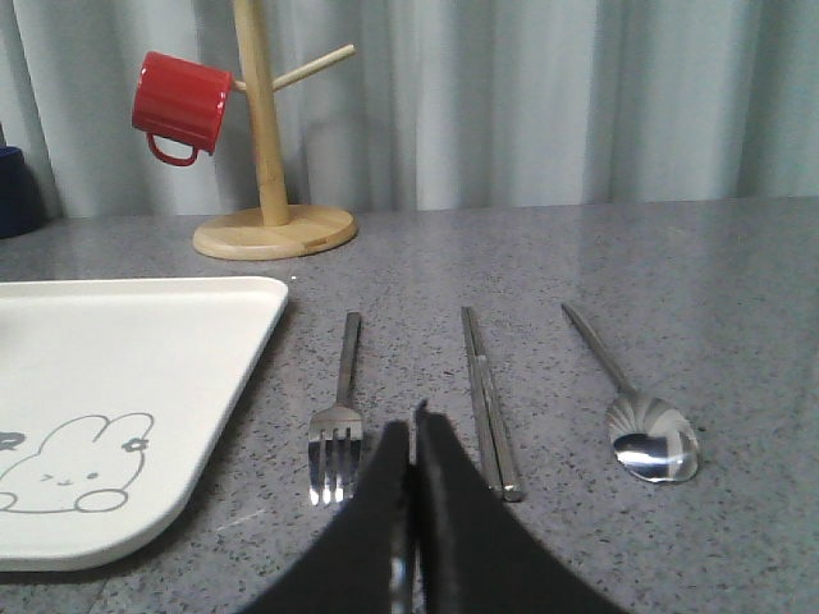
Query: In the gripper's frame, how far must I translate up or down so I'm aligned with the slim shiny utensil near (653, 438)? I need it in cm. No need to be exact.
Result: 8 centimeters down
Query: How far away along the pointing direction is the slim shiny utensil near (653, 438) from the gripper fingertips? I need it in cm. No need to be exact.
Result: 14 centimeters
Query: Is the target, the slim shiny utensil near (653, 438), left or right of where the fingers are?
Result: right
